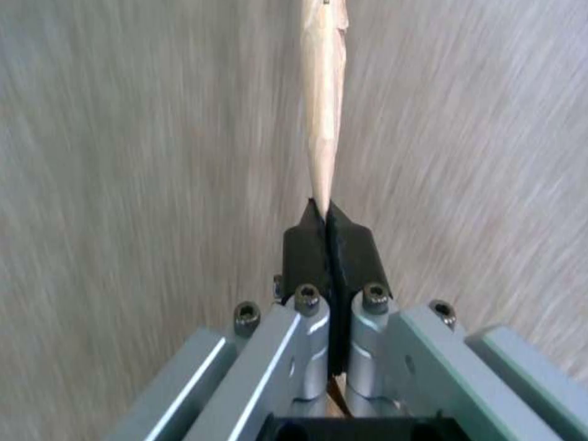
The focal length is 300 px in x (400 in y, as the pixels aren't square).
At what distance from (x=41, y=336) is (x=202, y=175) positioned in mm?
105

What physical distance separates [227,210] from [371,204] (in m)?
0.087

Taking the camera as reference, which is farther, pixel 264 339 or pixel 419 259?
pixel 419 259

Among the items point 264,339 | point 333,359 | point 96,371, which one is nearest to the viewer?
point 264,339

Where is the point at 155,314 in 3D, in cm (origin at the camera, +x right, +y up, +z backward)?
(-7.6, -3.9, -16.4)

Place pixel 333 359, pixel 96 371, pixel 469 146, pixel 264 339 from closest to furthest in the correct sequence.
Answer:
pixel 264 339
pixel 333 359
pixel 96 371
pixel 469 146

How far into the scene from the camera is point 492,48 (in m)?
0.212

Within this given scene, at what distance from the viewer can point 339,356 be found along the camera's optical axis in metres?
0.105

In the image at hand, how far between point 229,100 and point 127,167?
0.225ft

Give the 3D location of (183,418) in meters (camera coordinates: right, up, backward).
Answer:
(-0.024, -0.032, -0.065)

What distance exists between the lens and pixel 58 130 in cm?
18.0

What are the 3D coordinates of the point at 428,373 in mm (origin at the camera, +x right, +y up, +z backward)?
(32, -27, -71)

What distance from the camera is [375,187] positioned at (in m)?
0.186

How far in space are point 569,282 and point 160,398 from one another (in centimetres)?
23.3

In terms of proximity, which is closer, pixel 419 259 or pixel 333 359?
pixel 333 359

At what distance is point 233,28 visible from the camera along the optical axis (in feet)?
0.657

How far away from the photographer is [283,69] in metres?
0.197

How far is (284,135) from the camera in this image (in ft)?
0.618

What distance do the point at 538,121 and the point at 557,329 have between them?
10.4 centimetres

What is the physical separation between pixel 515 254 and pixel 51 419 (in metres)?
0.270

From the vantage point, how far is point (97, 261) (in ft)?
0.548

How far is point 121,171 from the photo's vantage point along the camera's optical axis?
0.177 metres

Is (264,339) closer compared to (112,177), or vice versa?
(264,339)
